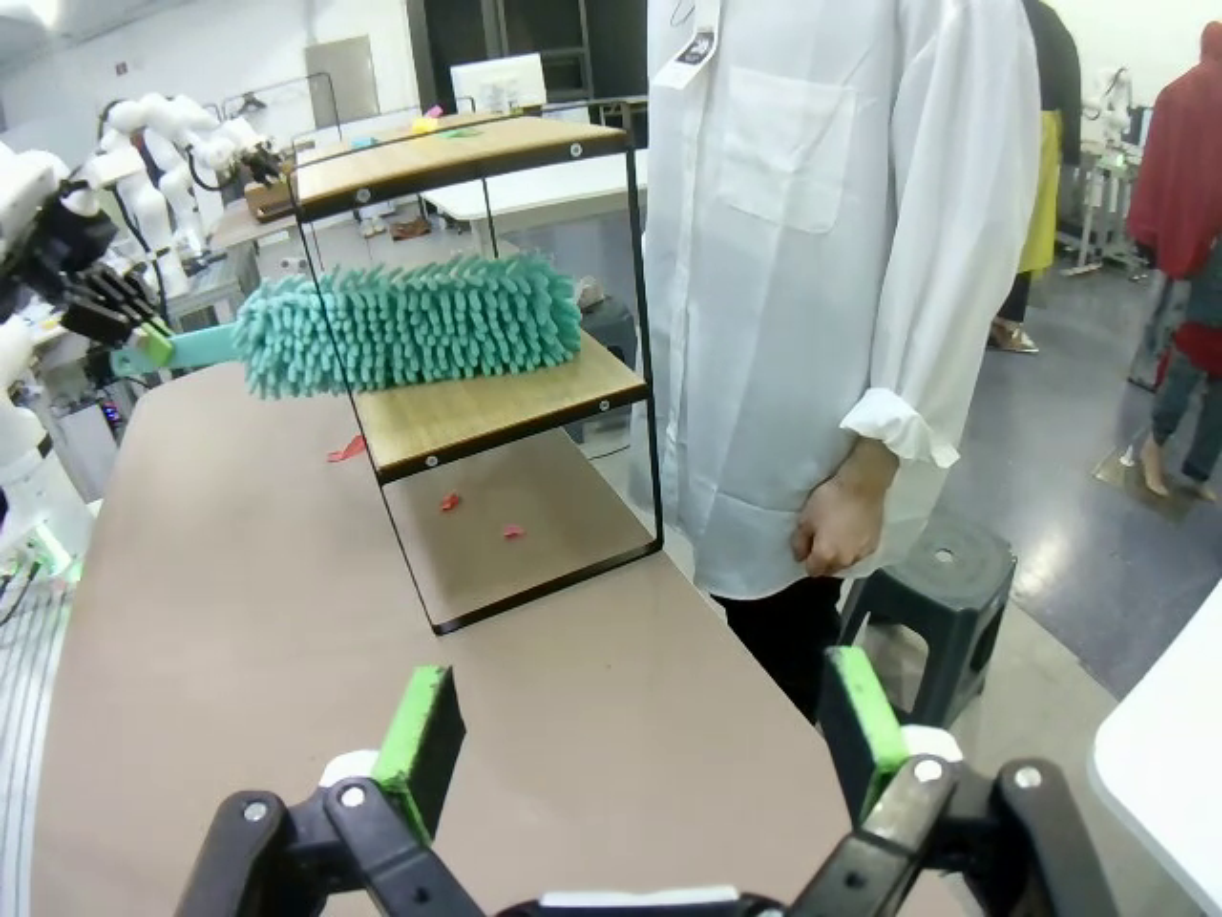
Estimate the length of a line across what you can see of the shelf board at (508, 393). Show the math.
Real size ~ 19.7 cm
Edges: (367, 440), (616, 359)
Apparent size = sqrt((616 - 367)**2 + (440 - 359)**2) = 262 px
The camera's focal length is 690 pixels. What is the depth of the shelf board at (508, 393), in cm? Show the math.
Depth = focal length * real size / apparent size = 690 * 19.7 / 262 = 51.9 cm
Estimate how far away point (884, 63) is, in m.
0.448
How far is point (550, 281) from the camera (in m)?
0.537
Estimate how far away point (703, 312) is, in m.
0.657
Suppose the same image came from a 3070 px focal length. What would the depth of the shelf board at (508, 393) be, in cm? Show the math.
Depth = focal length * real size / apparent size = 3070 * 19.7 / 262 = 230.8 cm
